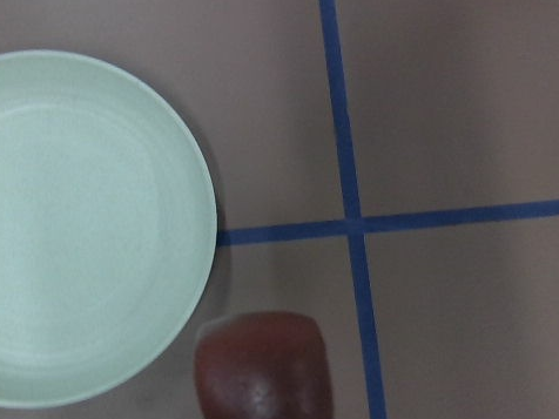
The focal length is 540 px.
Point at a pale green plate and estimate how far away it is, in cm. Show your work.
Position in the image: (35, 228)
Opposite edges: (34, 51), (34, 406)
Apparent size = 406 - 51 = 355 px
True size ≈ 19.7 cm
Distance from the camera = focal length · true size / apparent size = 540 · 19.7 / 355 = 30.0 cm
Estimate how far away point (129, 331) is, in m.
0.312
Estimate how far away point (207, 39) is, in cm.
33.7
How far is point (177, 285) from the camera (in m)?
0.314
